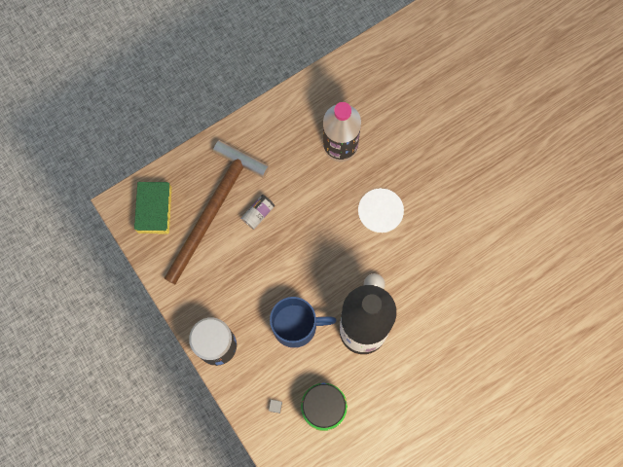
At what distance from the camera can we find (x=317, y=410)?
5.156ft

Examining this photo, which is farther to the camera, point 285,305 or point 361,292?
point 285,305

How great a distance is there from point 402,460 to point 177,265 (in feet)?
1.783

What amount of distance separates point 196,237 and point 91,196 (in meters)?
0.860

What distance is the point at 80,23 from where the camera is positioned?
102.45 inches

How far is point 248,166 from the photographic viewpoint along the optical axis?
5.747 feet

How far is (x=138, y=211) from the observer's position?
172.5 cm

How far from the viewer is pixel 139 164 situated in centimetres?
250.1

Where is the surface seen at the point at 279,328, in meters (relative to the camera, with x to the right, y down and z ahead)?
(-0.059, 0.176, 1.697)

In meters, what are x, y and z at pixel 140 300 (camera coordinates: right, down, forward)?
(-0.450, 0.176, 2.413)

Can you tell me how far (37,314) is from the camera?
2407 millimetres

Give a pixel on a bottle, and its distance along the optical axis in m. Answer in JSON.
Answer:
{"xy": [341, 131], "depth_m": 1.637}

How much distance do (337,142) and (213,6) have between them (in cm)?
110.6

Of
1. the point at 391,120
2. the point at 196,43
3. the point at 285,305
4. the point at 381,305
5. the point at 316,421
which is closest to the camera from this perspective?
the point at 381,305

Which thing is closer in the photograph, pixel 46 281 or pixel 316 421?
pixel 316 421

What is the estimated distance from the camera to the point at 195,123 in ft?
8.294

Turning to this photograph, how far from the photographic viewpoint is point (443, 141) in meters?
1.784

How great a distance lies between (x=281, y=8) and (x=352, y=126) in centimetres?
108.0

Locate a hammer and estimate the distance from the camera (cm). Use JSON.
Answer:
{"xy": [215, 203], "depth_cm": 173.3}
